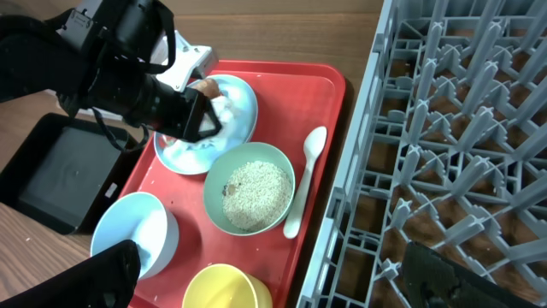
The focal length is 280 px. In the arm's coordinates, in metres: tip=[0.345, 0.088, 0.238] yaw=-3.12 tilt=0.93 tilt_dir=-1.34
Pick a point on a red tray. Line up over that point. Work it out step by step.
Red tray: pixel (299, 89)
Spot straight below the gripper: (322, 279)
Offset right in the image ≈ -0.024 m
Offset up in the image ≈ 0.276 m
Image right, in the arm's axes = (cos(yaw), sin(yaw)) = (cos(-3.12), sin(-3.12)) = (-1.000, -0.022)
Image up, in the arm's axes = (-sin(yaw), cos(yaw)) = (0.022, -1.000)
Move = offset right * image right + offset up * image up = -0.024 * (-1.000, -0.022) + 0.276 * (0.022, -1.000) = (0.030, -0.275) m
Goal = tip + move = (0.345, 0.088) + (0.030, -0.275) = (0.375, -0.187) m
Length of the move = sqrt(0.030^2 + (-0.275)^2) = 0.277 m
Lined up before the move (within 0.02 m)? 0.277 >= 0.02, so no
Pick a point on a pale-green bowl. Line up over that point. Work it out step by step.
Pale-green bowl: pixel (251, 152)
Spot straight below the gripper: (322, 279)
Offset right in the image ≈ -0.090 m
Offset up in the image ≈ 0.161 m
Image right, in the arm's axes = (cos(yaw), sin(yaw)) = (cos(-3.12), sin(-3.12)) = (-1.000, -0.022)
Image up, in the arm's axes = (-sin(yaw), cos(yaw)) = (0.022, -1.000)
Move = offset right * image right + offset up * image up = -0.090 * (-1.000, -0.022) + 0.161 * (0.022, -1.000) = (0.094, -0.159) m
Goal = tip + move = (0.345, 0.088) + (0.094, -0.159) = (0.439, -0.071) m
Length of the move = sqrt(0.094^2 + (-0.159)^2) = 0.185 m
Lined up before the move (within 0.02 m)? 0.185 >= 0.02, so no
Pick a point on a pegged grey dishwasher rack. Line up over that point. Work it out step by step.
Pegged grey dishwasher rack: pixel (460, 41)
Spot straight below the gripper: (322, 279)
Offset right in the image ≈ 0.198 m
Offset up in the image ≈ 0.291 m
Image right, in the arm's axes = (cos(yaw), sin(yaw)) = (cos(-3.12), sin(-3.12)) = (-1.000, -0.022)
Image up, in the arm's axes = (-sin(yaw), cos(yaw)) = (0.022, -1.000)
Move = offset right * image right + offset up * image up = 0.198 * (-1.000, -0.022) + 0.291 * (0.022, -1.000) = (-0.192, -0.295) m
Goal = tip + move = (0.345, 0.088) + (-0.192, -0.295) = (0.153, -0.207) m
Length of the move = sqrt((-0.192)^2 + (-0.295)^2) = 0.352 m
Lined up before the move (within 0.02 m)? 0.352 >= 0.02, so no
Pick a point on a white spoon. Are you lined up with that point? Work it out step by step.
White spoon: pixel (314, 144)
Spot straight below the gripper: (322, 279)
Offset right in the image ≈ -0.007 m
Offset up in the image ≈ 0.171 m
Image right, in the arm's axes = (cos(yaw), sin(yaw)) = (cos(-3.12), sin(-3.12)) = (-1.000, -0.022)
Image up, in the arm's axes = (-sin(yaw), cos(yaw)) = (0.022, -1.000)
Move = offset right * image right + offset up * image up = -0.007 * (-1.000, -0.022) + 0.171 * (0.022, -1.000) = (0.011, -0.171) m
Goal = tip + move = (0.345, 0.088) + (0.011, -0.171) = (0.356, -0.083) m
Length of the move = sqrt(0.011^2 + (-0.171)^2) = 0.171 m
Lined up (within 0.02 m)? 0.171 >= 0.02, so no
